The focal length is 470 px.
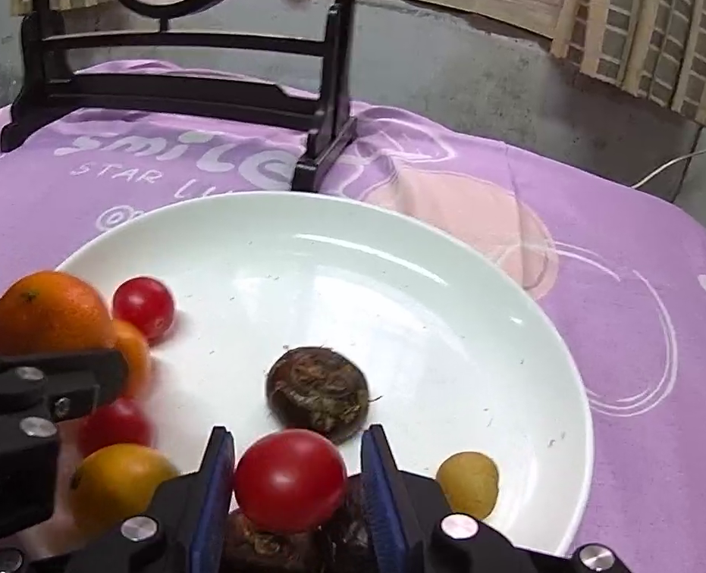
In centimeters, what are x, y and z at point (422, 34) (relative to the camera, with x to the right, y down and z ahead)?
(15.5, -52.7, 87.0)

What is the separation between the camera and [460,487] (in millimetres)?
155

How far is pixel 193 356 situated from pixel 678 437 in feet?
0.86

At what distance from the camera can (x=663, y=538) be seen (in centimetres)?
15.7

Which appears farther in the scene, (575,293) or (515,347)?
(575,293)

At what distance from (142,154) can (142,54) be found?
0.85m

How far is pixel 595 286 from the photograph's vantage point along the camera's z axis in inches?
11.55

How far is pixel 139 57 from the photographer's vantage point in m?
0.99

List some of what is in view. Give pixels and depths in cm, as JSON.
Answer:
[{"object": "small yellow fruit", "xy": [467, 483], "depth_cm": 15.5}, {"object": "red cherry tomato", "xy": [290, 478], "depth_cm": 10.1}, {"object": "white plate", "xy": [307, 236], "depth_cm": 27.6}, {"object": "black wooden stand", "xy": [186, 78], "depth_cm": 39.7}, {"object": "orange", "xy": [46, 312], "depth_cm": 11.8}]

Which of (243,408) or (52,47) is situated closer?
(243,408)

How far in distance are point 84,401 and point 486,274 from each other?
212 millimetres

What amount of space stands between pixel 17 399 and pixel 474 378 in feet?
0.66

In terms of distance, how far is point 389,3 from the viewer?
844mm

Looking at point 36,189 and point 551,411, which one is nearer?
point 551,411

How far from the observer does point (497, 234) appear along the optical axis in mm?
317

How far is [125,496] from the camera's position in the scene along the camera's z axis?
0.366 ft

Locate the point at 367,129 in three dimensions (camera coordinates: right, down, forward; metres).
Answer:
(0.017, -0.164, 0.470)

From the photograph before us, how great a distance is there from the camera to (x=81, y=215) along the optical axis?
0.933ft
